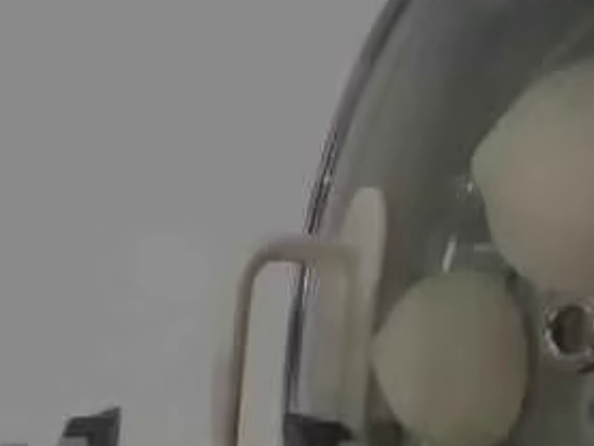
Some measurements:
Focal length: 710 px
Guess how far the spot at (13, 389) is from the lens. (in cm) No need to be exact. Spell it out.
forty-six centimetres

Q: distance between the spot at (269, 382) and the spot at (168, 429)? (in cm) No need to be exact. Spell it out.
eight centimetres

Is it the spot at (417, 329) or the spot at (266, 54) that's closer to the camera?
the spot at (417, 329)

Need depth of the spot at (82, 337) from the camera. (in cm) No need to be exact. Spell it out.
forty-eight centimetres

